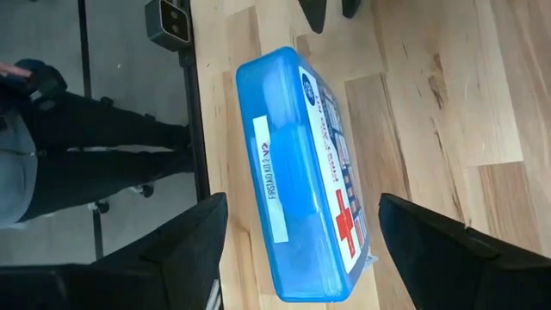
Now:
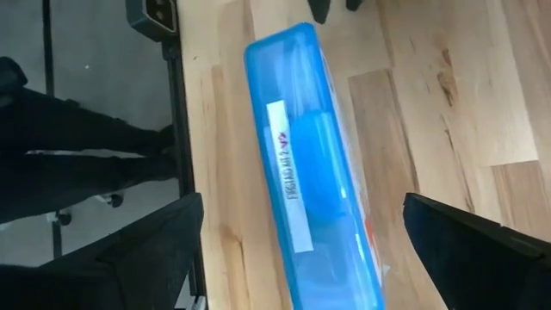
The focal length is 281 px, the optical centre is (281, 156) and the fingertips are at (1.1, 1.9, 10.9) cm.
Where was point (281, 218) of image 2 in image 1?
[264, 214]
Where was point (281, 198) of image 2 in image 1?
[264, 198]
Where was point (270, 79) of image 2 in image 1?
[256, 97]
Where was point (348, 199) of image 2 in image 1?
[319, 199]
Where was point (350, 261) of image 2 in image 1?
[319, 251]
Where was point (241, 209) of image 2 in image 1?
[249, 203]
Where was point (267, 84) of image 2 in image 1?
[253, 101]
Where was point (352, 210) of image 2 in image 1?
[322, 209]
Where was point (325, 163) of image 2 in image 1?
[299, 169]
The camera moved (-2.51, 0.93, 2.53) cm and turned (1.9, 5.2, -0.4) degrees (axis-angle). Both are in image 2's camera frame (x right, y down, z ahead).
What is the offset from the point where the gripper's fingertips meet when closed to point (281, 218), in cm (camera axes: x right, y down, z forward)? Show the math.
In image 1: (264, 214)
Lens distortion: small
Corrected for the turn = (264, 214) rotated by (-1.9, -5.2, 0.4) degrees = (238, 224)
Shift in x = 238 - 281 = -43 px
Pixels from centre = 238 - 281 = -43 px
Depth = (focal length * move right - pixels from centre * move ahead) / shift = (281 * (-2.51) - (-43) * 2.53) / (-43) = (-705.31 - (-108.79)) / (-43) = -596.52 / (-43) = 13.9 cm
Right of the camera = (x - centre x) * depth / focal length = (281 - 281) * 13.9 / 281 = 0.0 cm
Down from the camera = (y - centre y) * depth / focal length = (218 - 156) * 13.9 / 281 = 3.1 cm
Offset = (right, down, depth) - fingertips = (0.0, 3.1, 13.9) - (1.1, 1.9, 10.9) = (-1.1, 1.2, 3.0) cm
Between the fingers? no
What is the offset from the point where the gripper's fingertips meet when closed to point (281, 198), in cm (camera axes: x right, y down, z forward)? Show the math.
In image 1: (264, 198)
Lens distortion: small
Corrected for the turn = (264, 198) rotated by (-1.9, -5.2, 0.4) degrees = (238, 208)
Shift in x = 238 - 281 = -43 px
Pixels from centre = 238 - 281 = -43 px
Depth = (focal length * move right - pixels from centre * move ahead) / shift = (281 * (-2.51) - (-43) * 2.53) / (-43) = (-705.31 - (-108.79)) / (-43) = -596.52 / (-43) = 13.9 cm
Right of the camera = (x - centre x) * depth / focal length = (281 - 281) * 13.9 / 281 = 0.0 cm
Down from the camera = (y - centre y) * depth / focal length = (198 - 156) * 13.9 / 281 = 2.1 cm
Offset = (right, down, depth) - fingertips = (0.0, 2.1, 13.9) - (1.1, 1.9, 10.9) = (-1.1, 0.2, 3.0) cm
Between the fingers? no
